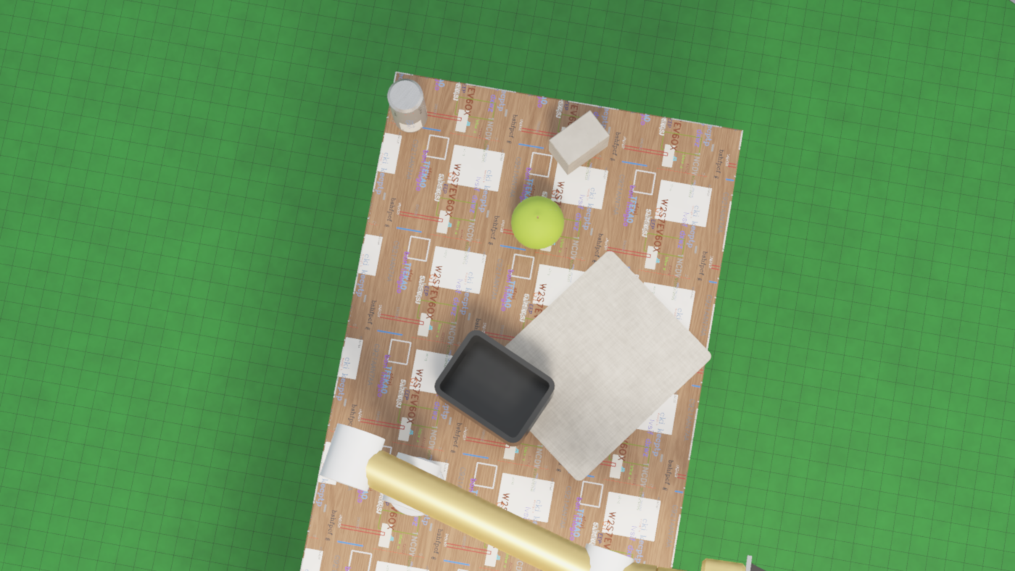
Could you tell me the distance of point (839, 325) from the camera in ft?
11.984

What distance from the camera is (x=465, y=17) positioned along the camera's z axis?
12.319 ft

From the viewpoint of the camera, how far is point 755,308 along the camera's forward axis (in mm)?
3660

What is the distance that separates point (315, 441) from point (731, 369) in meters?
0.803

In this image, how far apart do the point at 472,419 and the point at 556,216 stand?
332 mm

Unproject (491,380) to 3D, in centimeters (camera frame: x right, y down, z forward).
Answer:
(-2.5, 14.4, 291.4)

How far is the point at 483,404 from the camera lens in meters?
2.909

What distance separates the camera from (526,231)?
288.6 cm

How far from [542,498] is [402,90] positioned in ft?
2.131

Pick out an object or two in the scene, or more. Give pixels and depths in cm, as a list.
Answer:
- block (578, 143): 289.9 cm

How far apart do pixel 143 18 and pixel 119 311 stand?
1.916 ft

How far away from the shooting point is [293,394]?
364.5 centimetres

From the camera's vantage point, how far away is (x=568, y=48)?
3743mm

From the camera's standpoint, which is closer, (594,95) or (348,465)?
(348,465)

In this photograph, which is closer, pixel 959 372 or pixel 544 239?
pixel 544 239

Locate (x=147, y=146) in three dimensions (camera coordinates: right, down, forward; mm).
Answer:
(-701, -272, 3723)

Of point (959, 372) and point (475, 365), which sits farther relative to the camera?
point (959, 372)

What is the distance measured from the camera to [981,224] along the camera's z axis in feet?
12.072
